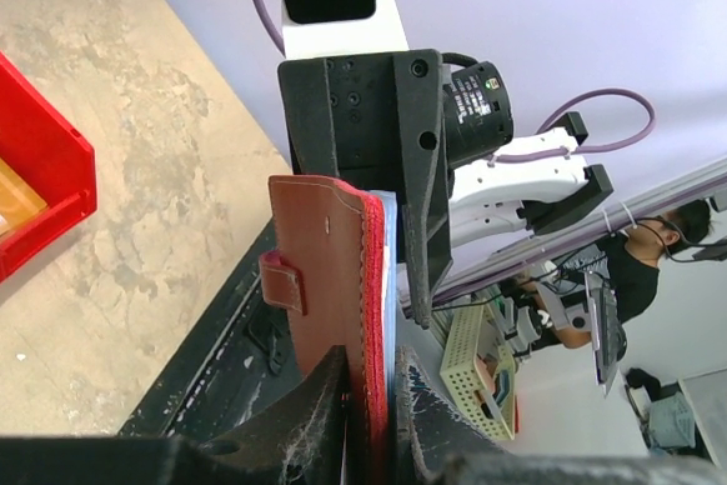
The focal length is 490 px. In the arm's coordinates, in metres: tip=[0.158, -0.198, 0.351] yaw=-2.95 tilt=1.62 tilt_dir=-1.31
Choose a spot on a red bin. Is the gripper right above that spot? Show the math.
Red bin: pixel (38, 144)
Where the gripper would land: left of the picture
Error right in the picture ≈ -0.105 m, after correcting for the viewing angle (in raw pixels, the point is right of the landing spot)
Error up in the picture ≈ 0.272 m
Picture right, in the arm's axes = (cos(yaw), sin(yaw)) = (cos(-2.95), sin(-2.95)) = (-0.982, -0.190)
Picture up, in the arm's axes = (-sin(yaw), cos(yaw)) = (0.190, -0.982)
Move = error right × picture right + error up × picture up = -0.105 × (-0.982, -0.190) + 0.272 × (0.190, -0.982) = (0.155, -0.247) m
New position = tip + move = (0.158, -0.198) + (0.155, -0.247) = (0.313, -0.445) m
Length of the move = √(0.155² + (-0.247)²) = 0.292 m
Lined up (within 0.02 m)? 0.292 ≥ 0.02, so no
